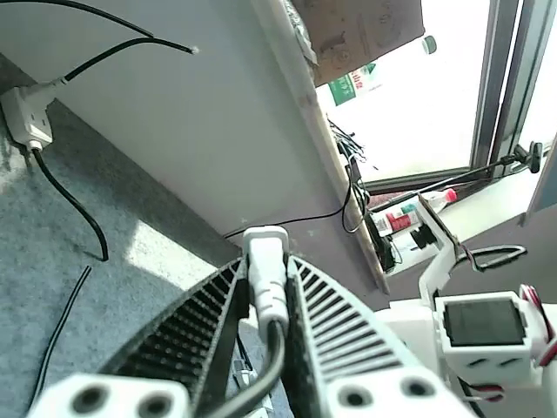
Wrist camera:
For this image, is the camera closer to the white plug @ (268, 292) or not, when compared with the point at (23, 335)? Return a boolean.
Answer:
true
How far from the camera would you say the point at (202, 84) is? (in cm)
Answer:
49.3 centimetres
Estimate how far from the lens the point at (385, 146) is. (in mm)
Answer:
1257 millimetres
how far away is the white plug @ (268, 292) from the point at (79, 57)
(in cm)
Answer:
42.2 centimetres
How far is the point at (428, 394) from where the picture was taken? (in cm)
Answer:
7.5 centimetres
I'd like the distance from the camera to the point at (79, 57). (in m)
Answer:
0.430 metres
